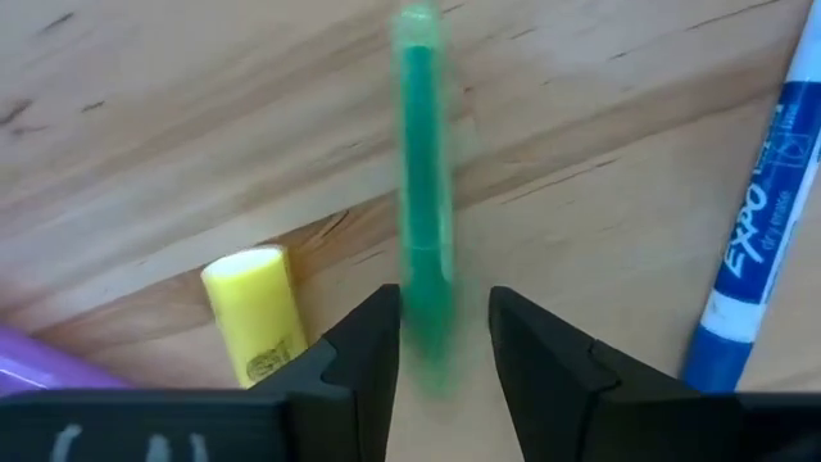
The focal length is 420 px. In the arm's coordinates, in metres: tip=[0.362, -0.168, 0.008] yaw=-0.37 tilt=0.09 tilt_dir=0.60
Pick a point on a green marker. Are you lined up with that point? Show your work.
Green marker: pixel (421, 220)
Going straight down, the gripper lands at: (450, 303)
Error right in the picture ~ -0.008 m
Error up in the picture ~ 0.023 m
Picture right, in the arm's axes = (cos(yaw), sin(yaw)) = (cos(-0.37), sin(-0.37)) = (0.932, -0.362)
Picture up, in the arm's axes = (-sin(yaw), cos(yaw)) = (0.362, 0.932)
Move = error right * picture right + error up * picture up = -0.008 * (0.932, -0.362) + 0.023 * (0.362, 0.932) = (0.001, 0.024) m
Target = tip + move = (0.362, -0.168) + (0.001, 0.024) = (0.363, -0.144) m
Length of the move = sqrt(0.001**2 + 0.024**2) = 0.024 m
Lined up (within 0.02 m)? 0.024 >= 0.02, so no
